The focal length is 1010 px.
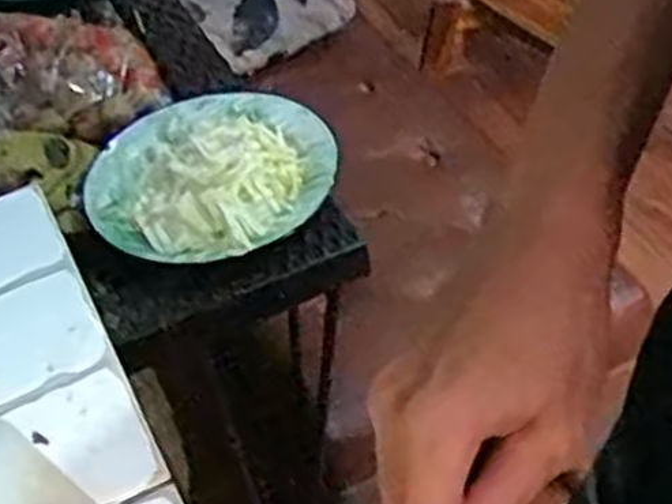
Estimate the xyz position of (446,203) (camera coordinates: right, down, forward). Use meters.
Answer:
(0.146, -0.064, 1.354)

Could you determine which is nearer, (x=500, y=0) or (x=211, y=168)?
(x=211, y=168)

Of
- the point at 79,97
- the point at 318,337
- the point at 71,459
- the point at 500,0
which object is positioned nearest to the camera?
the point at 71,459

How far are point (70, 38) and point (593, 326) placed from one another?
692 millimetres

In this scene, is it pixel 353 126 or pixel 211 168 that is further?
pixel 353 126

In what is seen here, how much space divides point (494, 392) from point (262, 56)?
4.119ft

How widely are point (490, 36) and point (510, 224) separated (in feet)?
4.63

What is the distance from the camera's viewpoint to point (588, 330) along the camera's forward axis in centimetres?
34.2

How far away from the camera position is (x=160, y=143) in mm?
880

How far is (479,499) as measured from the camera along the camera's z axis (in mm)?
330

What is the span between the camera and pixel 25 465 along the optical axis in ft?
1.52

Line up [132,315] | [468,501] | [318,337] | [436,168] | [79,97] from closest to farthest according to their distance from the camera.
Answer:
[468,501] → [132,315] → [79,97] → [318,337] → [436,168]

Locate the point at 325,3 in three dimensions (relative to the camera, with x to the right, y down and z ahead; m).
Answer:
(-0.017, -0.389, 1.576)

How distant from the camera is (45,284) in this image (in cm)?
54.7

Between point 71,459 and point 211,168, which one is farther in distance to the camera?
point 211,168

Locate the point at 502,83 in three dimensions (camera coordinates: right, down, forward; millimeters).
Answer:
(283, -288, 1745)

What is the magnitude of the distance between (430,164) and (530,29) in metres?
0.47

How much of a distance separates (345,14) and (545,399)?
1.34 meters

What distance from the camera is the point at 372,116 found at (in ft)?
4.82

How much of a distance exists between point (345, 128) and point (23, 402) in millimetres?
991

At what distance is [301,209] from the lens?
80.2 centimetres

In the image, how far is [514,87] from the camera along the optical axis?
1.76 meters

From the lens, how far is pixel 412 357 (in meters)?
0.34
